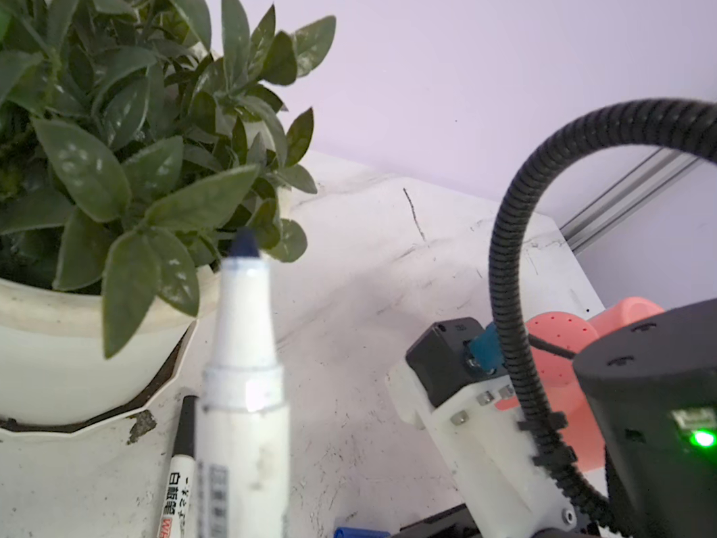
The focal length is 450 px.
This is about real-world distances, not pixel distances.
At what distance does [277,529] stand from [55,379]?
14.8 centimetres

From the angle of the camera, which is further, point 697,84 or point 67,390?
point 697,84

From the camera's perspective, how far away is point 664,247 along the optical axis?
0.675m

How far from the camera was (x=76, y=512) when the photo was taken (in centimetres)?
19.1

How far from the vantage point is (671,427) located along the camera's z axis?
5.05 inches

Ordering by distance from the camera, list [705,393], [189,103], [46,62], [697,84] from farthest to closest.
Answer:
[697,84]
[189,103]
[705,393]
[46,62]

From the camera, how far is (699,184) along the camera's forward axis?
663 mm

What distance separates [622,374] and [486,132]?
1.495ft

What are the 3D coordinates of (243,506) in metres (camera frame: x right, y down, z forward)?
(-0.016, 0.030, 0.057)

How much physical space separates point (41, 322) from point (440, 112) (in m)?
0.470

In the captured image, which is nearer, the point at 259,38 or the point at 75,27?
the point at 75,27

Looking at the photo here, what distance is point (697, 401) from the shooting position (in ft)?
0.406

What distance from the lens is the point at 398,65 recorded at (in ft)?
1.504

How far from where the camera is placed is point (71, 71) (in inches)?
4.30

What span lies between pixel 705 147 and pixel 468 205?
1.656 feet

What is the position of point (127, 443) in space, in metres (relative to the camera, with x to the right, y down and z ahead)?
(-0.127, 0.090, 0.223)

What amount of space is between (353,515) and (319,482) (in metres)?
0.028

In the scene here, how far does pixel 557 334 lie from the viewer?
30.2 centimetres

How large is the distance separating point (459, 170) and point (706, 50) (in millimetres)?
240

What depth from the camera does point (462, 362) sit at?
0.700ft

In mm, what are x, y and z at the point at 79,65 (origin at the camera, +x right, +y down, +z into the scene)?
(-73, -50, 109)

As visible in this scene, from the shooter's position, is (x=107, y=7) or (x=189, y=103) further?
(x=189, y=103)

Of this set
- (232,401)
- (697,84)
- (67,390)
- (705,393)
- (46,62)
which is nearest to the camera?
(232,401)
